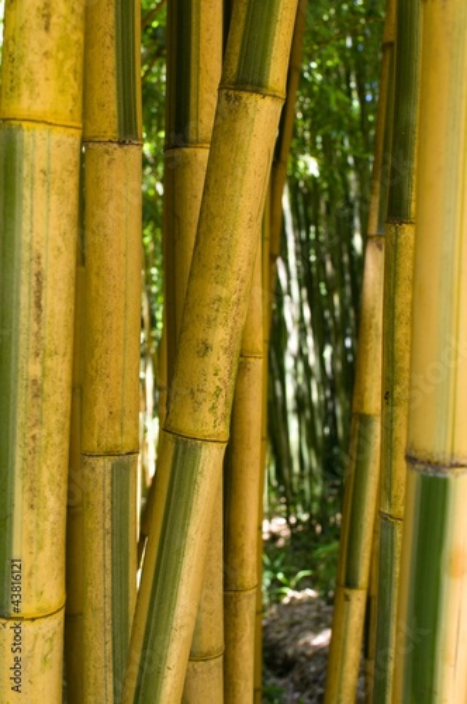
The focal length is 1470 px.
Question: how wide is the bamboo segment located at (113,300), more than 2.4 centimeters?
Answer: Yes

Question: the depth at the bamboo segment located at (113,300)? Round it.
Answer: Around 66 inches.

